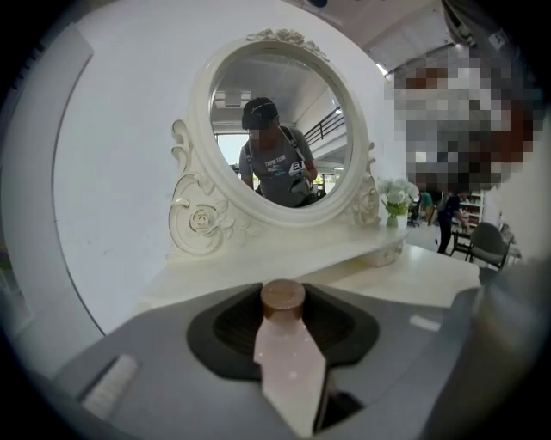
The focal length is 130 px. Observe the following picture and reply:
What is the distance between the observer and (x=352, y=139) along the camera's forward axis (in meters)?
0.39

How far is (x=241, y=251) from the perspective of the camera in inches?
12.05

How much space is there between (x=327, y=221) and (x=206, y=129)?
15.44 inches

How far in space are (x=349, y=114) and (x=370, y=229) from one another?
43.8 centimetres

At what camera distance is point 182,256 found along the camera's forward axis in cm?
25.4

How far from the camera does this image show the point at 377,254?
0.33 metres

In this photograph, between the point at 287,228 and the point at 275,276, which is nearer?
the point at 275,276

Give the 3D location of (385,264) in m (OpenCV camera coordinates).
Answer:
(0.351, 0.146, 0.336)

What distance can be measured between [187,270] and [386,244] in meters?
0.52

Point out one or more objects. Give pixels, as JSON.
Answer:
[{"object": "container", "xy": [290, 365]}, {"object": "oval mirror", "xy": [281, 137]}]

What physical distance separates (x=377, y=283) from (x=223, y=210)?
43.7 cm

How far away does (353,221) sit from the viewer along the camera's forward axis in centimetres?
41.1

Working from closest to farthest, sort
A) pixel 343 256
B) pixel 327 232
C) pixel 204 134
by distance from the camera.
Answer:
pixel 204 134
pixel 343 256
pixel 327 232

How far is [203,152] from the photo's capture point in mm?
232

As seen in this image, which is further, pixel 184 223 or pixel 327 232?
pixel 327 232

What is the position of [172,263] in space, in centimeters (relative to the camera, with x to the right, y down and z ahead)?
(-24.7, 10.5, 25.1)

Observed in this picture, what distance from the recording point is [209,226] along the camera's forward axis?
0.858ft

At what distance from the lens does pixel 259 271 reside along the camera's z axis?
260 mm
